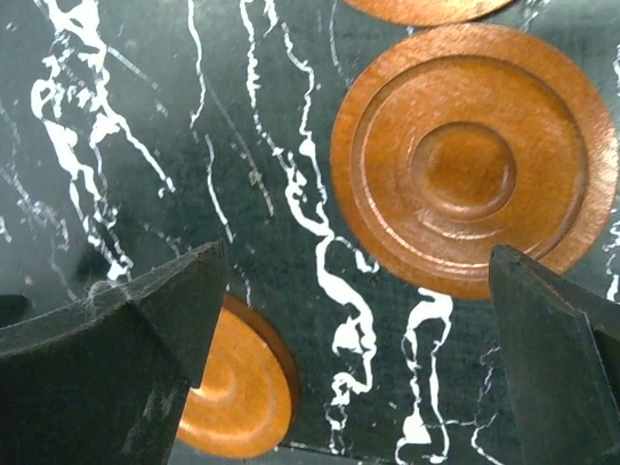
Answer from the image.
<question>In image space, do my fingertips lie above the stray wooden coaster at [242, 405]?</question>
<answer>Yes.</answer>
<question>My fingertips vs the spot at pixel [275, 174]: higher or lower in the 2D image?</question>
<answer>The fingertips are lower in the 2D image.</answer>
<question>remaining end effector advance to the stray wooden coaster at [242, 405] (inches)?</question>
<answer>Still 0.2 inches.</answer>
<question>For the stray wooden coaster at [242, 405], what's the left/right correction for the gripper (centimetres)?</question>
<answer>That's 6.9 centimetres left.</answer>
